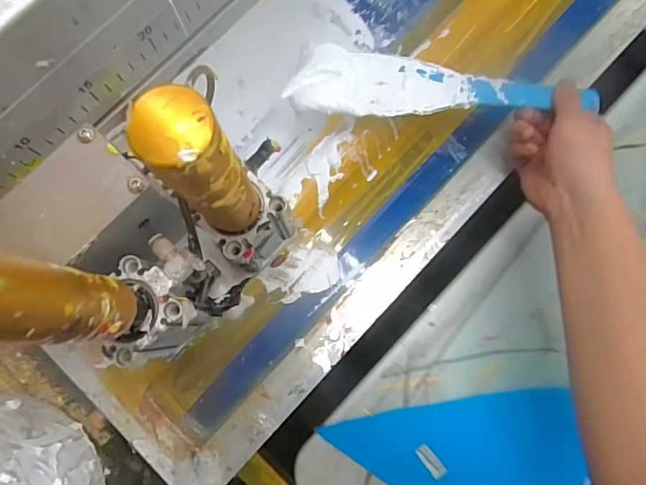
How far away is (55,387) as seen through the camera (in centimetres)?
45.8

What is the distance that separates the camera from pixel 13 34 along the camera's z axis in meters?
0.233

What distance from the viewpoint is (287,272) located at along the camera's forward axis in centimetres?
50.6

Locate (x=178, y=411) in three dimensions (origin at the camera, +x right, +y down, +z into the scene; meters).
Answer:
(-0.145, 0.170, 0.481)

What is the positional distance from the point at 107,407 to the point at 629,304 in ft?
1.496

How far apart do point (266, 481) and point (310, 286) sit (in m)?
0.322

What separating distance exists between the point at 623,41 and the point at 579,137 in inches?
8.03

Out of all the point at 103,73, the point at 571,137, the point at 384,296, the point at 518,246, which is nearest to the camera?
the point at 103,73

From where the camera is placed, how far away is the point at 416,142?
1.749 ft

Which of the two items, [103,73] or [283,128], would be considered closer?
[103,73]

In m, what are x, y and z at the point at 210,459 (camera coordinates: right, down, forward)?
(-0.105, 0.203, 0.446)

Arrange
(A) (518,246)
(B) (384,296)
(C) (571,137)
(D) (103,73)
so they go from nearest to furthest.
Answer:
(D) (103,73) → (C) (571,137) → (B) (384,296) → (A) (518,246)

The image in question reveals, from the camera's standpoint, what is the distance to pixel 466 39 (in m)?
0.542

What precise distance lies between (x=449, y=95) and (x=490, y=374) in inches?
11.40

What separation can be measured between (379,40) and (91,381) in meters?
0.481

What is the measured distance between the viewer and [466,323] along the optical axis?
52.4 cm

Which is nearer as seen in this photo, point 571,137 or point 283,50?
point 571,137

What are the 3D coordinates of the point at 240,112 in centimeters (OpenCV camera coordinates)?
(-9.4, -14.8, 54.3)

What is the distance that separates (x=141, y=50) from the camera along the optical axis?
0.308 metres

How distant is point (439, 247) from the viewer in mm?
482

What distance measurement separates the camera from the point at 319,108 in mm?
437

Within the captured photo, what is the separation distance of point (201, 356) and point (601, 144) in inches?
16.59
